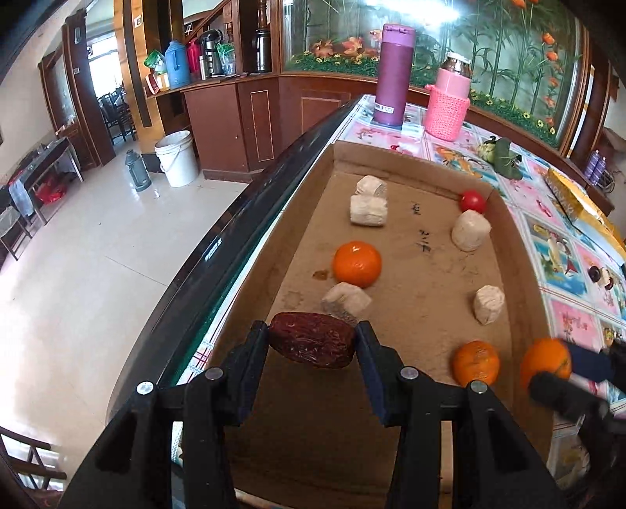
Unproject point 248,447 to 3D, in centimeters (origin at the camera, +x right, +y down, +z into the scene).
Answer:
(-3.5, 10.3, 10.2)

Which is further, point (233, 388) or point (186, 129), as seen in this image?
point (186, 129)

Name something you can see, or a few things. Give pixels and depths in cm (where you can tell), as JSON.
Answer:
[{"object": "wrinkled red date", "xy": [312, 340], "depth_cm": 10.5}, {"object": "cardboard tray", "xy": [415, 157]}, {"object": "cherry tomato", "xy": [472, 201], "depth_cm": 21.5}]

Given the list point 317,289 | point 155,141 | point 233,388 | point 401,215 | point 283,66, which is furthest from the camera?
point 155,141

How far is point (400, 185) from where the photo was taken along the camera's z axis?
255mm

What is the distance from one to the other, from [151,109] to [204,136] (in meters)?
0.657

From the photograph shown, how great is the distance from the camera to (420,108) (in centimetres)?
49.1

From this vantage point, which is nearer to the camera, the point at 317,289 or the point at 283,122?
the point at 317,289

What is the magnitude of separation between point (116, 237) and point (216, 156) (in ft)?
3.066

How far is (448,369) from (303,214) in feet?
0.537

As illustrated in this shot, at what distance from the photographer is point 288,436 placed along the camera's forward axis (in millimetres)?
108

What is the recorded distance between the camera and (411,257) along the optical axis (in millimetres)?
187

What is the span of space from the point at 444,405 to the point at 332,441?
77 millimetres

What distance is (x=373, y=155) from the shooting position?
24.7 centimetres

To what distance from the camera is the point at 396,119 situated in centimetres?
39.3

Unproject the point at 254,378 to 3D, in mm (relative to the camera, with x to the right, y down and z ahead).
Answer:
(-23, 46, 86)

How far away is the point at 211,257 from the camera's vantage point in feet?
0.632

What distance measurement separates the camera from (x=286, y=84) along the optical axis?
1.093m
